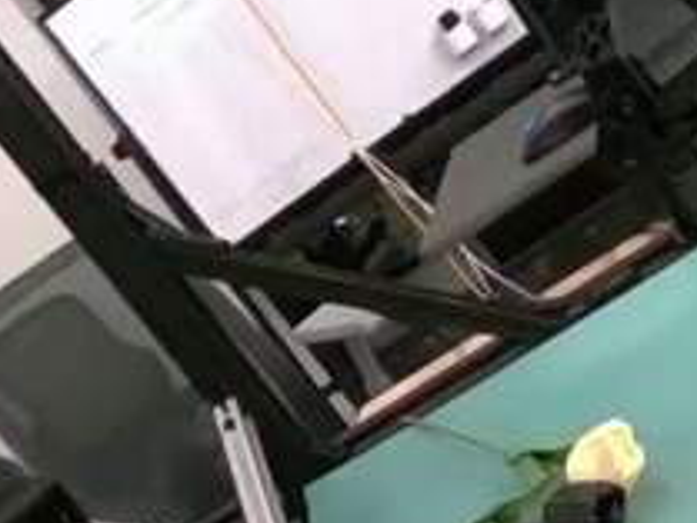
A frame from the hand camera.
How much distance separates the camera from point (365, 148)?
A. 7.15 m B. 3.47 m
B.
Measure how much further back point (291, 28) is relative to point (528, 434).
A. 1.57 m B. 2.72 m
B.
For this image, determine the depth of point (575, 428).
A. 0.62 m B. 0.39 m
A.
Between point (85, 398) and point (668, 154), what's closest to the camera?
A. point (85, 398) B. point (668, 154)
B.
